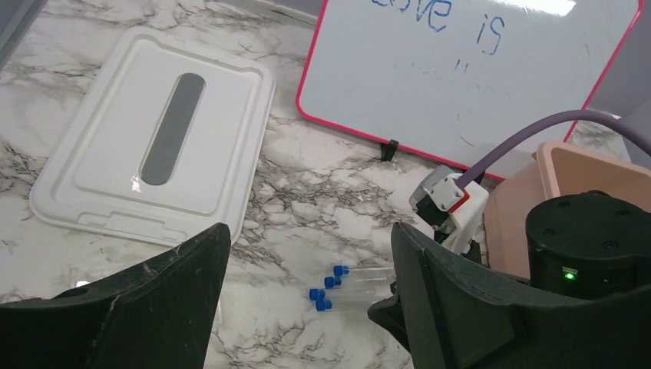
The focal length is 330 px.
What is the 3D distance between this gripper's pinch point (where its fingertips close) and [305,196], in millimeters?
298

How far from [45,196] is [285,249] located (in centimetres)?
25.8

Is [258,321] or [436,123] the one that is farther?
[436,123]

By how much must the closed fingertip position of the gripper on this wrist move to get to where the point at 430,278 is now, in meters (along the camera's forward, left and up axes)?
(-0.050, -0.038, -0.008)

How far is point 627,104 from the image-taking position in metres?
0.744

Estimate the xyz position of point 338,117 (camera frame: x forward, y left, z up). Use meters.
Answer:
(0.477, -0.014, 0.102)

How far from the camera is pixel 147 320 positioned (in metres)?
0.077

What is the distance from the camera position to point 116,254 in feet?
1.148

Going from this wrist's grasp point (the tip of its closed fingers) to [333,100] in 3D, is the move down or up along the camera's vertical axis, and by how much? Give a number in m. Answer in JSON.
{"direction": "up", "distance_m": 0.143}

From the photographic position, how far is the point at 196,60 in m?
0.467

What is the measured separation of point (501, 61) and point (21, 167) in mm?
607

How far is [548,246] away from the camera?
17.8cm

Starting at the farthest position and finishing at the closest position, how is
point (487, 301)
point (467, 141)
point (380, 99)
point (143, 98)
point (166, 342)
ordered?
1. point (467, 141)
2. point (380, 99)
3. point (143, 98)
4. point (166, 342)
5. point (487, 301)

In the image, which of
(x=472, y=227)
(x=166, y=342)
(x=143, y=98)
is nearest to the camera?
(x=166, y=342)

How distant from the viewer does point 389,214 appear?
476mm

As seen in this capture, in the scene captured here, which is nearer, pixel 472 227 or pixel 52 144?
pixel 472 227

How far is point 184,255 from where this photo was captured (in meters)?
0.102

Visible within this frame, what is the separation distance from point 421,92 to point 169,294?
45.3 cm

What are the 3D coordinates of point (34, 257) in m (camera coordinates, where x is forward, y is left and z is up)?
(0.327, 0.293, -0.068)

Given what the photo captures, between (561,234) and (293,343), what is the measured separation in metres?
0.292

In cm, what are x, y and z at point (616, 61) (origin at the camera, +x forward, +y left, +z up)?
(64.2, -56.3, 24.9)

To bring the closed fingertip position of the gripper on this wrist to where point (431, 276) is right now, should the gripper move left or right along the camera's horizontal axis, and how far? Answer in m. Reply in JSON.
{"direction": "right", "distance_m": 0.037}

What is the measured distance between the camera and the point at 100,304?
0.203 ft

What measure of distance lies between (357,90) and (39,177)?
1.265ft

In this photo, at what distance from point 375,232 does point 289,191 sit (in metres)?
0.129

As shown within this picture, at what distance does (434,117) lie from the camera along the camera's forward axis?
1.594 feet

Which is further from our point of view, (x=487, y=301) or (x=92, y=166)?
(x=92, y=166)
